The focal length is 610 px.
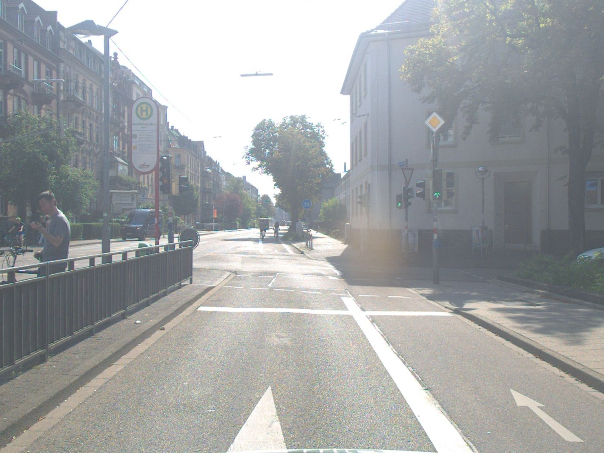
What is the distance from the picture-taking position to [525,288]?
571 inches

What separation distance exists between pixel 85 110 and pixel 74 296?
6149 centimetres

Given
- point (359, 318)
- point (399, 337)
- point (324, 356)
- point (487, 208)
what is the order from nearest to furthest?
point (324, 356) < point (399, 337) < point (359, 318) < point (487, 208)

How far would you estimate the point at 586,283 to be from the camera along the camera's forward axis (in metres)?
12.8

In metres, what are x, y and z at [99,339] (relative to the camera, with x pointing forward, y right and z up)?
(7.48, -2.48, -1.33)

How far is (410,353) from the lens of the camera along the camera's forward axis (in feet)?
24.9

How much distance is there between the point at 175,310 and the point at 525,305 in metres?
6.84

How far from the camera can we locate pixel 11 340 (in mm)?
5366

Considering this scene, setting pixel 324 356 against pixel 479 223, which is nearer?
pixel 324 356

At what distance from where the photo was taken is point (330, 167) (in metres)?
69.7

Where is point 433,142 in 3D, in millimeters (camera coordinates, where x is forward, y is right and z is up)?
(29539, 6400, 3872)

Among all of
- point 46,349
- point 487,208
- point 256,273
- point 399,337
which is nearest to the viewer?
point 46,349

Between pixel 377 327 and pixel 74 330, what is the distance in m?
4.56

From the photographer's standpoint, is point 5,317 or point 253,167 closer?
point 5,317

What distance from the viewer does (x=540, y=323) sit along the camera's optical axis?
30.7 ft

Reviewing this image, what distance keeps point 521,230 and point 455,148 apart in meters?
4.79

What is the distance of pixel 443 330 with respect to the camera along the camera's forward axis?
934cm

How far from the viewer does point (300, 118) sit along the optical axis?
70.6 m

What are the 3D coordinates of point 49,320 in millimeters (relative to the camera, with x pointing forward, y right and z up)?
(6235, -2580, -914)

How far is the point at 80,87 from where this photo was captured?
62714 millimetres

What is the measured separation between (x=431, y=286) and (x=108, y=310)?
10411 mm

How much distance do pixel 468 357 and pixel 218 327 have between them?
150 inches

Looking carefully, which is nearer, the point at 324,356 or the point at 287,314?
the point at 324,356
